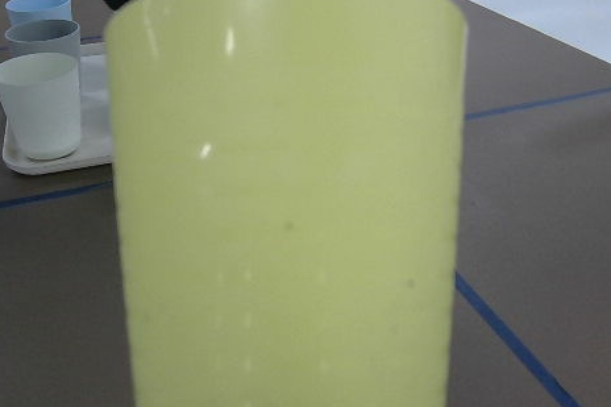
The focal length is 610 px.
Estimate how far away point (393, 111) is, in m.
0.106
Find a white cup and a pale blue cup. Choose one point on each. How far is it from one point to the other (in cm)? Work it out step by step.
White cup: pixel (36, 86), depth ≈ 52.6 cm
Pale blue cup: pixel (30, 7), depth ≈ 73.5 cm
Difference across the image ≈ 14.3 cm
Depth difference = 73.5 − 52.6 = 20.9 cm
Straight-line distance = √(difference across the image² + depth difference²) = √(14.3² + 20.9²) = 25.3 cm
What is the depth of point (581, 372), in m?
0.354
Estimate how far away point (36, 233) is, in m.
0.480
